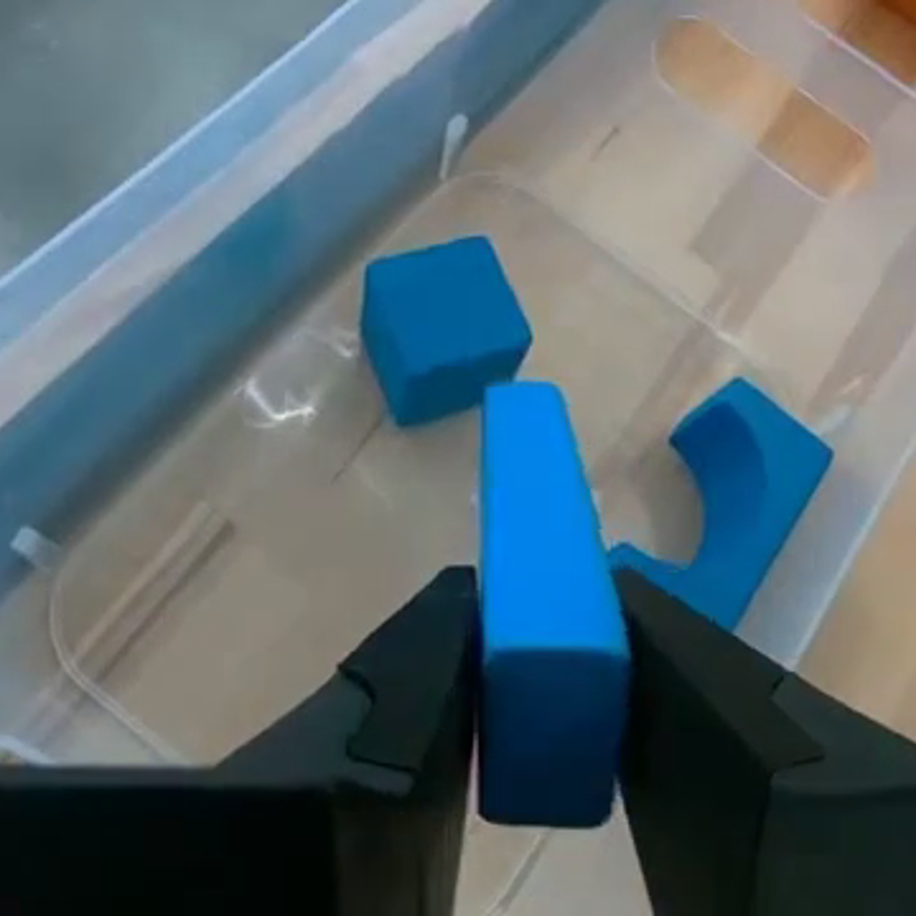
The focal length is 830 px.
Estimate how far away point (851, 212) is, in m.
0.258
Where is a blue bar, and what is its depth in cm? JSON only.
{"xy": [543, 599], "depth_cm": 8.7}
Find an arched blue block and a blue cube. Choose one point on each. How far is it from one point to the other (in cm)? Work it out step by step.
Arched blue block: pixel (736, 484), depth ≈ 19.3 cm
Blue cube: pixel (446, 324), depth ≈ 17.8 cm
Offset in the image plane ≈ 7.6 cm
Depth offset = 19.3 − 17.8 = 1.5 cm
Total distance = √(offset in the image plane² + depth offset²) = √(7.6² + 1.5²) = 7.7 cm
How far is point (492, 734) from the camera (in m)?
0.083
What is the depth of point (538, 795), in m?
0.085
